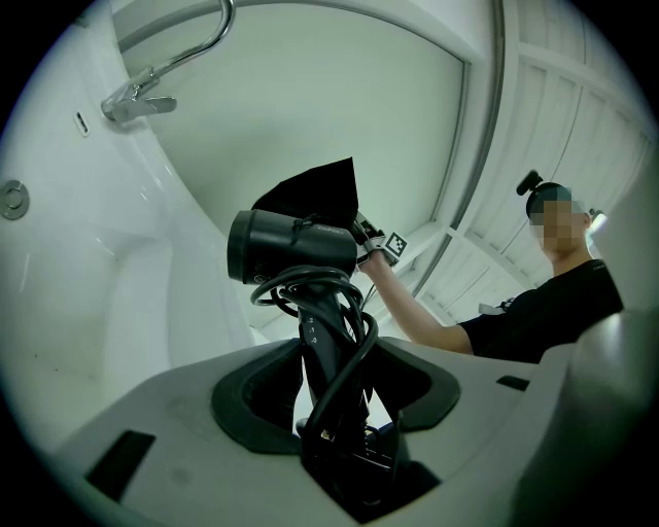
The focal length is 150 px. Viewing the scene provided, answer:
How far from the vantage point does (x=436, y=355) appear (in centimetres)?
6.5

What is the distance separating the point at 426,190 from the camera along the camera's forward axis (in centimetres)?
109.6

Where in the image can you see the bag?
(319, 189)

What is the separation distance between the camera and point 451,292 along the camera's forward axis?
203.5 centimetres

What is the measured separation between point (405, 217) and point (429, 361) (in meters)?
1.332

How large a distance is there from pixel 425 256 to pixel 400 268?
33.98 inches

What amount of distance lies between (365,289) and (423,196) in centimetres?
92.4

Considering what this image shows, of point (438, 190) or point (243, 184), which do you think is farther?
point (438, 190)

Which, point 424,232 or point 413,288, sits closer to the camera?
point 424,232

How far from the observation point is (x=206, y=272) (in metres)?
0.306

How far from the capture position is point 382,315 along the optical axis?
2644 mm

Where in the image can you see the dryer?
(300, 247)

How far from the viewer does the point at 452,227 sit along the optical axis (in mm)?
1424

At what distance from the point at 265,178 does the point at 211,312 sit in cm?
45.6

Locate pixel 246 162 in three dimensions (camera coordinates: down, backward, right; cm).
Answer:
(-32.4, -41.3, -26.9)

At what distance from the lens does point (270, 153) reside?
1.430 feet

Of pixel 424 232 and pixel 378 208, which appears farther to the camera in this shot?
pixel 424 232

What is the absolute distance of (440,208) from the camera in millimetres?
1354

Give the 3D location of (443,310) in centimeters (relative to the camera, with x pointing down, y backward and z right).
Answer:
(85.9, -238.0, 202.9)
